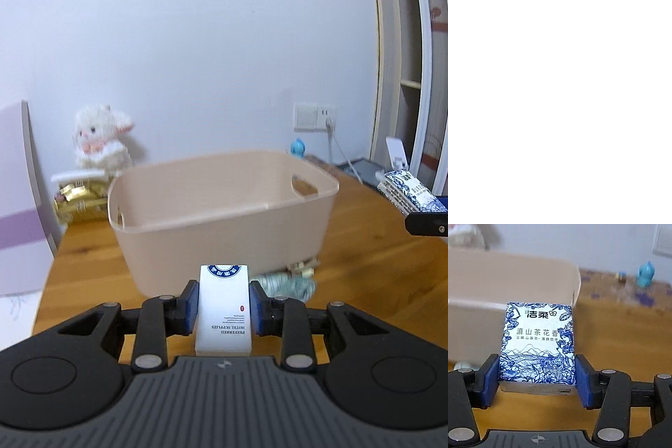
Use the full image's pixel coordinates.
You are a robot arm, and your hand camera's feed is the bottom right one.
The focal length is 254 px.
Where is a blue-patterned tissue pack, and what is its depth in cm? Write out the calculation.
Pixel: (538, 342)
Edge pixels: (501, 342), (573, 345)
Apparent size = √((573 - 501)² + (345 - 342)²) = 72 px
True size ≈ 4.2 cm
Distance = focal length × true size / apparent size = 254 × 4.2 / 72 = 14.8 cm
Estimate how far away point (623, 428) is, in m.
0.06
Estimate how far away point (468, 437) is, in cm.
5.6
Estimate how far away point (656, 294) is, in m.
0.66
